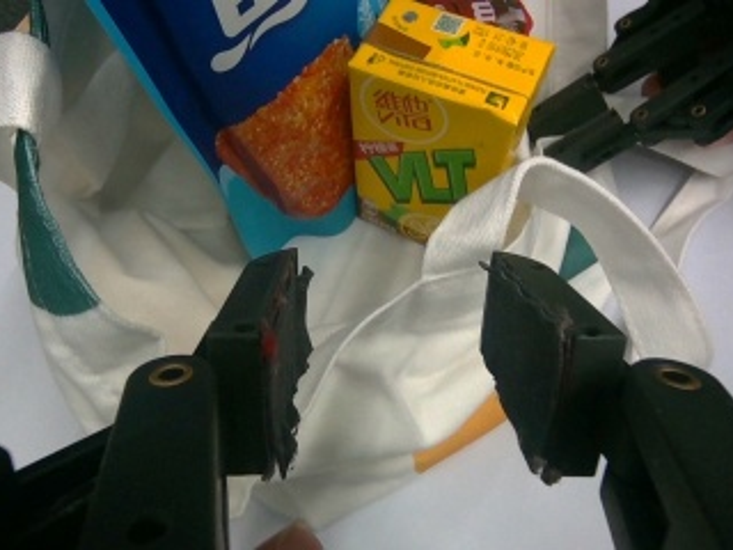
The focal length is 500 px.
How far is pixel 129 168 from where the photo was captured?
21.9 centimetres

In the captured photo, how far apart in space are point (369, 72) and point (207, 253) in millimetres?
114

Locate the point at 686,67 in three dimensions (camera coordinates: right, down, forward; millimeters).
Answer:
(157, -102, 249)

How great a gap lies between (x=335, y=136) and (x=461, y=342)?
10.0 centimetres

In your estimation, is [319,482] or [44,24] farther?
[319,482]

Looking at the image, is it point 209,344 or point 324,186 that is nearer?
point 209,344

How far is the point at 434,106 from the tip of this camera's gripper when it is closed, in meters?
0.091

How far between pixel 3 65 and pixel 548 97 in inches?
9.20

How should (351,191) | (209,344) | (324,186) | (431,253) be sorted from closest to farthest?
(209,344) → (431,253) → (324,186) → (351,191)

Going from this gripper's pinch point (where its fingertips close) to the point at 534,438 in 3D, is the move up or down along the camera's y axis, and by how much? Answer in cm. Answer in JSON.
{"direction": "down", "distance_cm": 2.1}

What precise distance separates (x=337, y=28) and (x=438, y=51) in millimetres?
38

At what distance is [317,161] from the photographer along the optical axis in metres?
0.212

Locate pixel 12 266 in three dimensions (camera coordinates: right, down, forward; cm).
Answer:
(-19.7, -0.4, 26.6)

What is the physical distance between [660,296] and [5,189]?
0.344m

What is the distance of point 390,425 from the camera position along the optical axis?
17.3 cm

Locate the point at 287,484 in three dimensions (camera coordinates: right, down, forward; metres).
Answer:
(-0.032, 0.083, 0.196)

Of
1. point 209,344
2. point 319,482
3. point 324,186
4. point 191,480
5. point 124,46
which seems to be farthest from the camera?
point 324,186

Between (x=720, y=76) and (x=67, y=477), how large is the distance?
261 mm

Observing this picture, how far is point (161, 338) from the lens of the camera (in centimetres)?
13.9

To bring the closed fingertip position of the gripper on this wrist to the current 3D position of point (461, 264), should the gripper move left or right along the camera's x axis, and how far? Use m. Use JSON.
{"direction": "right", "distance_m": 0.025}

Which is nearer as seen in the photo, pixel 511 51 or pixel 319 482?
pixel 511 51

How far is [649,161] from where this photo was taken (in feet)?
0.928

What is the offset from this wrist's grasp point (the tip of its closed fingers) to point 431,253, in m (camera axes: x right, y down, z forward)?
(0.015, -0.014, 0.048)

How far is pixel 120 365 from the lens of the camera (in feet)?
0.463

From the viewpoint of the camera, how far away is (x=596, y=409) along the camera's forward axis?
0.077 meters

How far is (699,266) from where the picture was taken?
0.829 feet

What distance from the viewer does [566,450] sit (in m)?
0.080
